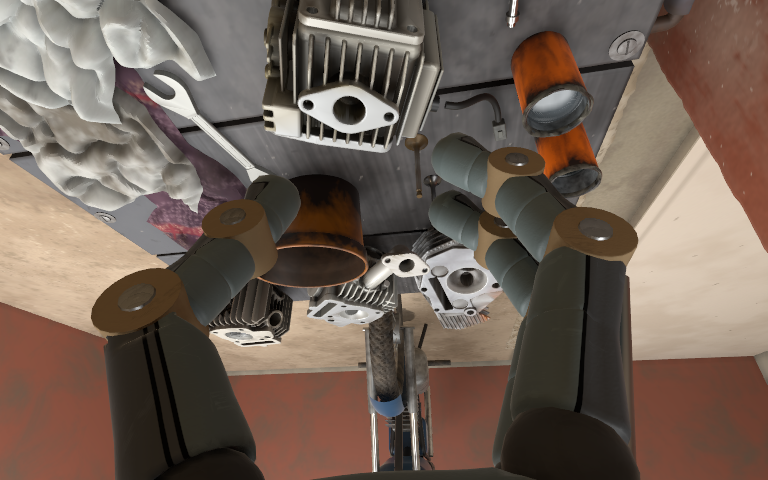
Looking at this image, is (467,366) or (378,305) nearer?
(378,305)

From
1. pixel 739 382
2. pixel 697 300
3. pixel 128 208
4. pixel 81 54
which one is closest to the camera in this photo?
pixel 81 54

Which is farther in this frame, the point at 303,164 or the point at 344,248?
the point at 303,164

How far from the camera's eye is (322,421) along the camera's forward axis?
3090mm

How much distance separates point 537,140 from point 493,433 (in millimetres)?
2978

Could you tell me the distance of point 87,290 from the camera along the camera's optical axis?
1.85m

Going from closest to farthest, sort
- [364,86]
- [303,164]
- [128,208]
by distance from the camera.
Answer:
[364,86]
[303,164]
[128,208]

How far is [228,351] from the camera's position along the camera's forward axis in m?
2.85

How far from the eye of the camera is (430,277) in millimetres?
486

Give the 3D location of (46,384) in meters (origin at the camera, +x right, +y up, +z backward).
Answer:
(-1.903, -0.815, -2.170)

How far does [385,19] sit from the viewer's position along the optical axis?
20.3cm

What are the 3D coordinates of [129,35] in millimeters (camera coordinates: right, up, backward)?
(-176, 141, -266)

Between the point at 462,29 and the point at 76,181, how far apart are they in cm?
41.7

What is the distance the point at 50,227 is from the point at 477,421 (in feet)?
9.20

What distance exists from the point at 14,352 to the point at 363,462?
2.26 m

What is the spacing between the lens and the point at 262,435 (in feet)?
10.24

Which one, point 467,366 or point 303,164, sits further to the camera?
point 467,366

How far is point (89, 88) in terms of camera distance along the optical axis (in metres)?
0.29

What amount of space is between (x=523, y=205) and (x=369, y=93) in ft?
0.52

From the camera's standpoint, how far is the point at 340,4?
0.654 ft

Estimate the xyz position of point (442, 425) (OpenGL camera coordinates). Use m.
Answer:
(0.444, -1.407, -2.920)

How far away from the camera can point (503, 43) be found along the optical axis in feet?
0.94

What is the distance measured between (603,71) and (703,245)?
1.46 metres
